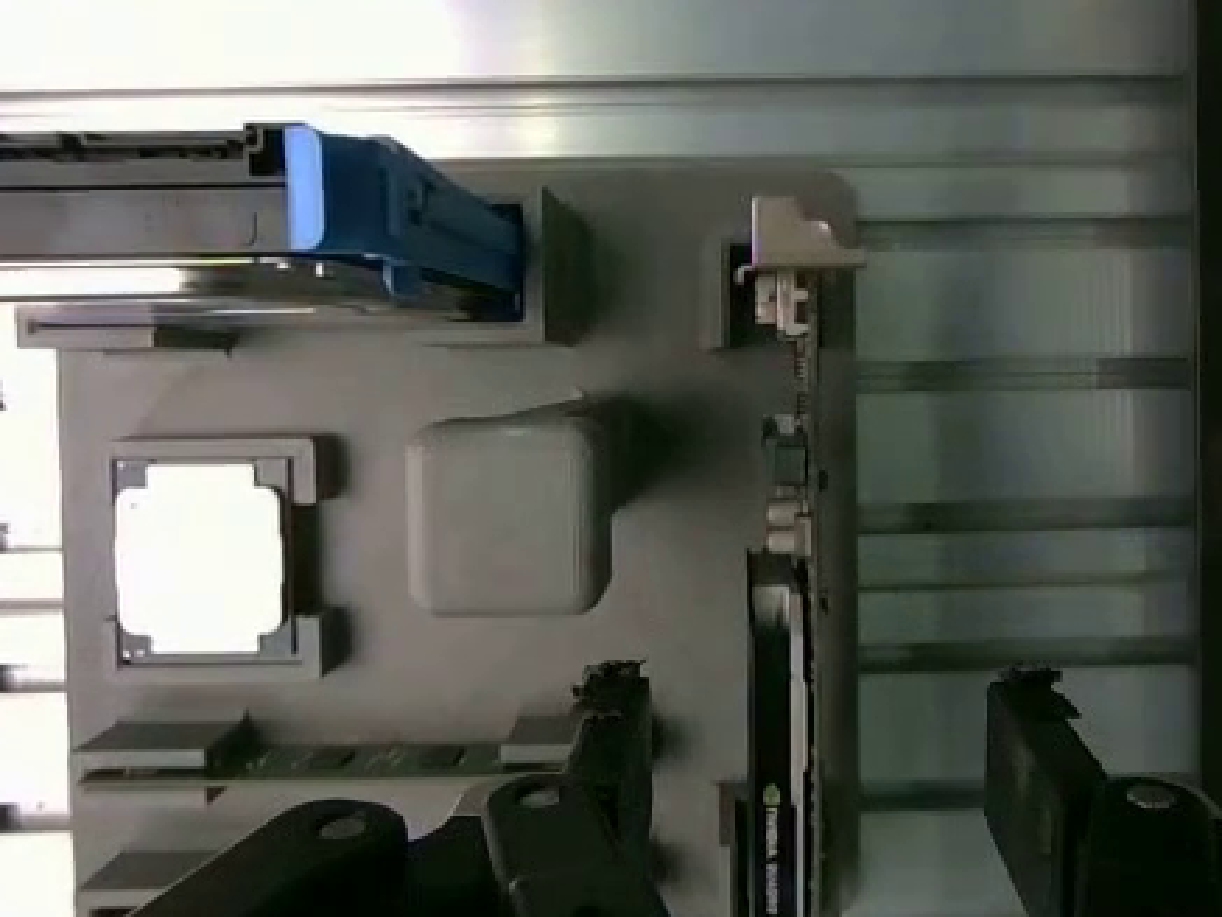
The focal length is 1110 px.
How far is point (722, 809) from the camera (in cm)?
29.1
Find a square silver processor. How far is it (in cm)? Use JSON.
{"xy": [197, 529], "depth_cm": 28.5}
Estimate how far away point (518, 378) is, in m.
0.30
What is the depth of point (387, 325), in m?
0.30
